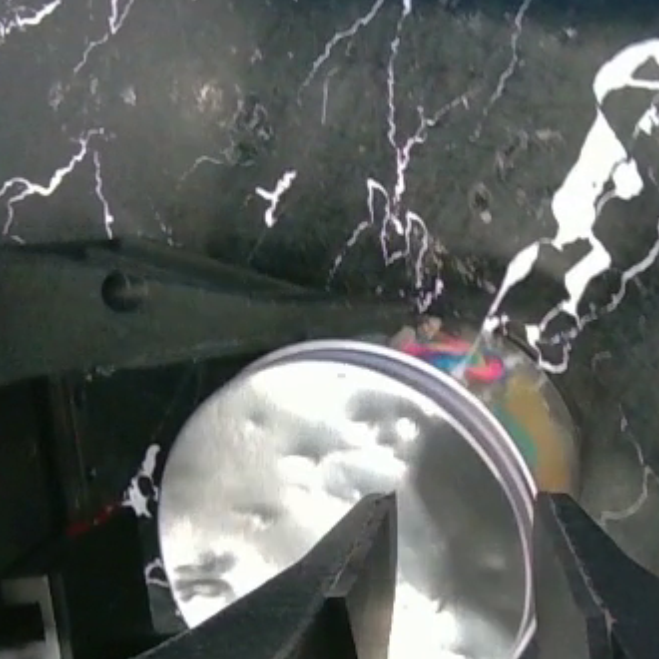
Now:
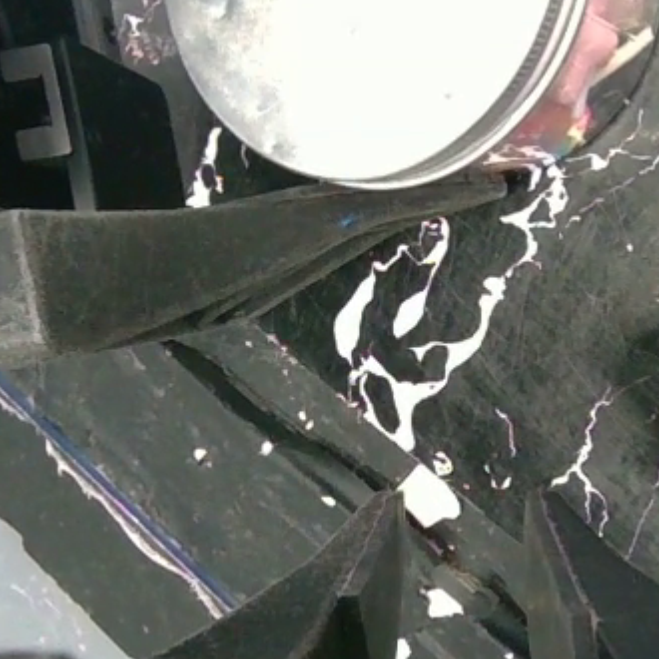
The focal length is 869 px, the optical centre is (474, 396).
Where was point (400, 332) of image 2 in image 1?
hidden
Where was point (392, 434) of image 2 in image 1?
out of view
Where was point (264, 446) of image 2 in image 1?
out of view
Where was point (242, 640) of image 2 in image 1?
on the gripper
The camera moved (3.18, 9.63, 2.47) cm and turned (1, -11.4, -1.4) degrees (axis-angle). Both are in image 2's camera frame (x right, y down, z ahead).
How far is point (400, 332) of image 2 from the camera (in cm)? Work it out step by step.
Match in image 1: hidden, so can't triangulate
Estimated depth ≈ 23.9 cm
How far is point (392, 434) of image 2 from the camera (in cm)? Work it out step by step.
Match in image 1: out of view, so can't triangulate
Estimated depth ≈ 24.9 cm
